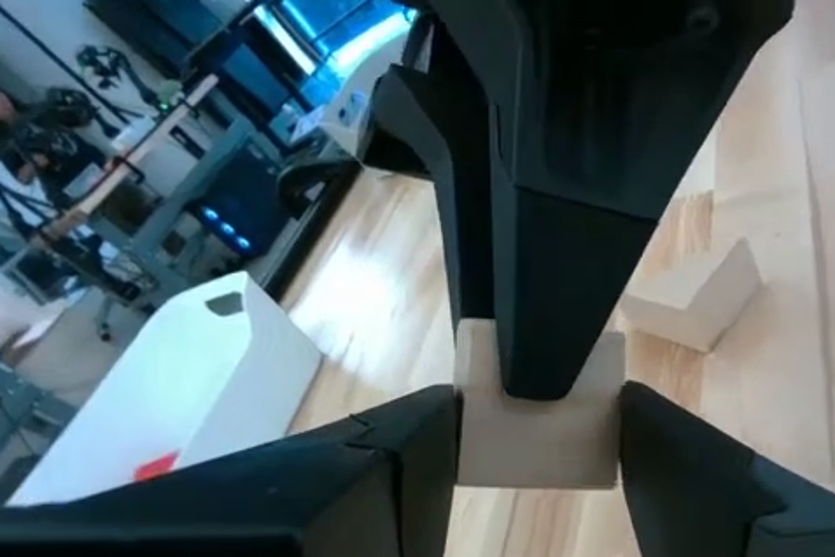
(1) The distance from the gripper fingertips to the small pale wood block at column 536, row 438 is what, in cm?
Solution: 0.8 centimetres
